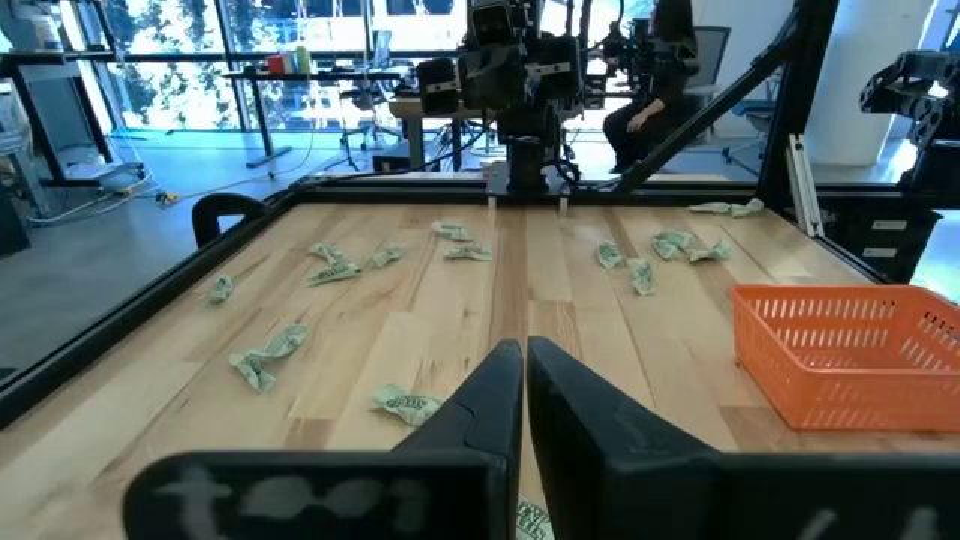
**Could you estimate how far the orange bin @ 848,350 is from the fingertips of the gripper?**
Approx. 40.2 cm

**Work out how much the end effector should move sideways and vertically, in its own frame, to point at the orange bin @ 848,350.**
28.4 cm right, 13.5 cm down

